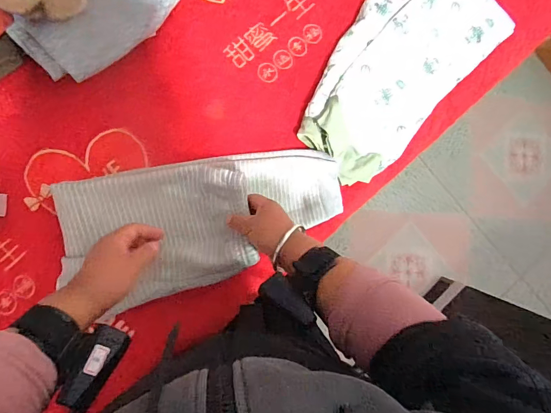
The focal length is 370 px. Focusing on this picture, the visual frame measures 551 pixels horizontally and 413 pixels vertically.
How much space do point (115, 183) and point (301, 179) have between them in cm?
27.5

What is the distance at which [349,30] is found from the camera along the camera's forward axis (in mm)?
584

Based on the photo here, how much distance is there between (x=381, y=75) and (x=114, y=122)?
42.8cm

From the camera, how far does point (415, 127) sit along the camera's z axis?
2.028ft

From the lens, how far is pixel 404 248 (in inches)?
53.06

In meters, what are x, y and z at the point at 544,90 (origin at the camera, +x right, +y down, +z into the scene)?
(0.968, -0.425, 1.361)

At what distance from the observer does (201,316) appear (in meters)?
0.58

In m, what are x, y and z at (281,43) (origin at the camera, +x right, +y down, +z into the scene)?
(0.010, -0.268, 0.593)

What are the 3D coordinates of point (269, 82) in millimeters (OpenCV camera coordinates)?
(-10, -202, 592)

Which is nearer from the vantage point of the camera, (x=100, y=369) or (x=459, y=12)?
(x=100, y=369)

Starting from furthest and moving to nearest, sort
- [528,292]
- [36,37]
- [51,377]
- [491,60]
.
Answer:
[528,292] → [491,60] → [36,37] → [51,377]

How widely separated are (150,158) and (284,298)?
312mm

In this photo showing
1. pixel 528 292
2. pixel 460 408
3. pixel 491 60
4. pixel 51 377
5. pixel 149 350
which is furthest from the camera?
pixel 528 292

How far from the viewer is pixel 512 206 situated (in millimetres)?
1383

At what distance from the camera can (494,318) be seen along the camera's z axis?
110.7 centimetres

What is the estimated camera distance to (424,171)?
1316 millimetres

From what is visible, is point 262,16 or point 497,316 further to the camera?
point 497,316

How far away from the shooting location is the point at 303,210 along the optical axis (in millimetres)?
593

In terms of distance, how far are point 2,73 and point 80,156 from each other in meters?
0.16

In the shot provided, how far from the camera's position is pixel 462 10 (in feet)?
1.95

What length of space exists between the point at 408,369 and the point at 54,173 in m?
0.53

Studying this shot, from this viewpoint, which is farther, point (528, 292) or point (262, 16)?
point (528, 292)

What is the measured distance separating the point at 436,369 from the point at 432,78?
465 mm
